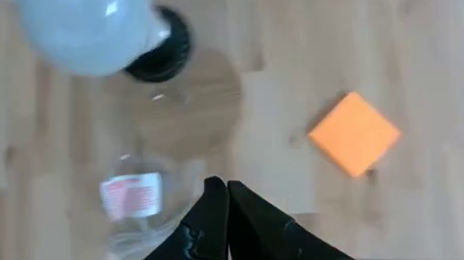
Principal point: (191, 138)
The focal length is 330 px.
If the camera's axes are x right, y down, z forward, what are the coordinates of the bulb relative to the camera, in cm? [-4.2, -4.6, 13.3]
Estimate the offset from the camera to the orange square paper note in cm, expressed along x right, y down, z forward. [19.0, -0.3, 39.6]
